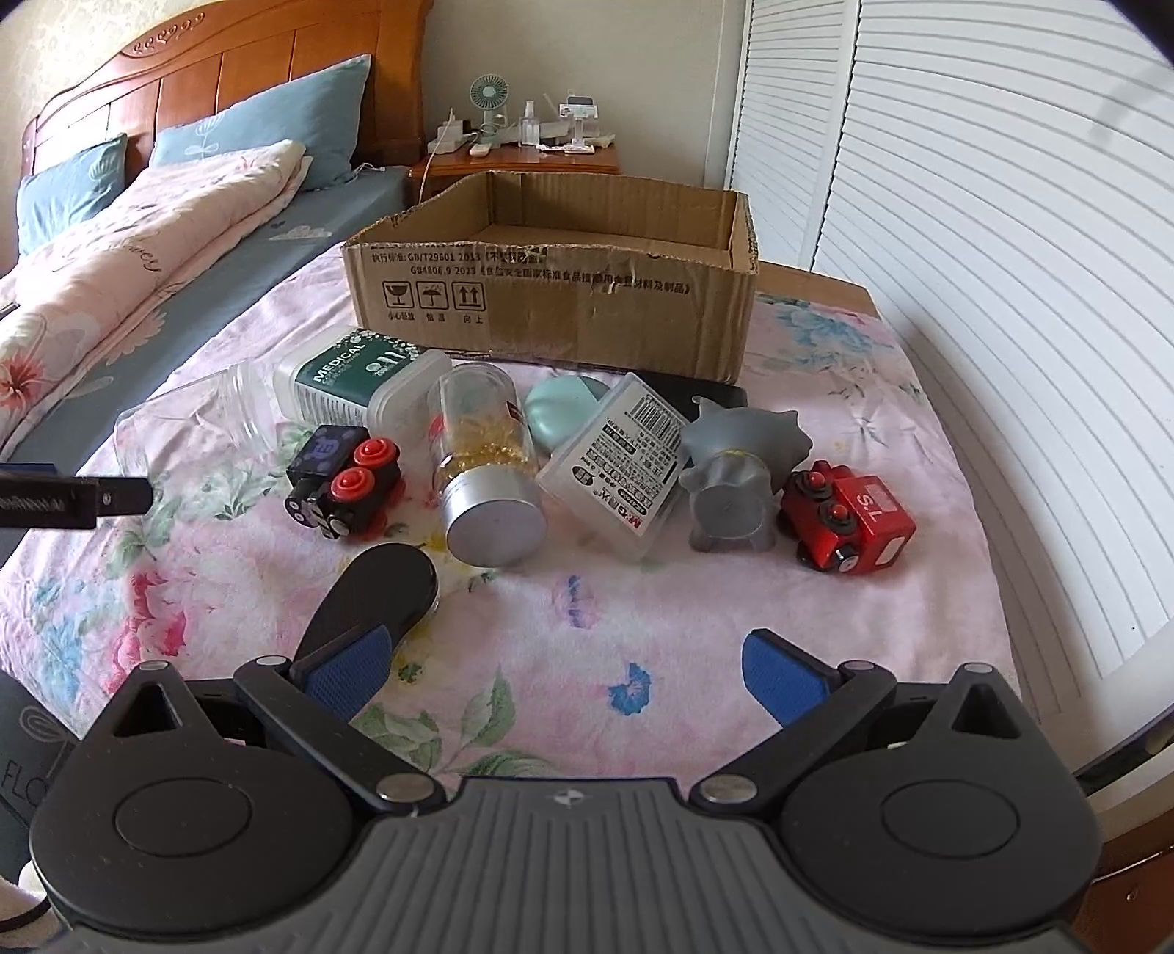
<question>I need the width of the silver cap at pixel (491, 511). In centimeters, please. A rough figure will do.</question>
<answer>4 cm.</answer>
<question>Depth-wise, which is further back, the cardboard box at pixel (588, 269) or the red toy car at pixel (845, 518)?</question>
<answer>The cardboard box.</answer>
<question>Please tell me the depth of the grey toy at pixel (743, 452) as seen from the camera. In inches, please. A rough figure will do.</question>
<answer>9 in.</answer>
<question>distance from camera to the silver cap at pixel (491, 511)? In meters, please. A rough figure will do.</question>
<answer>0.20 m.</answer>
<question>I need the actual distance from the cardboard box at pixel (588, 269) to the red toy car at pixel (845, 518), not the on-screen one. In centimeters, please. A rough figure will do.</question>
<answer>18 cm.</answer>
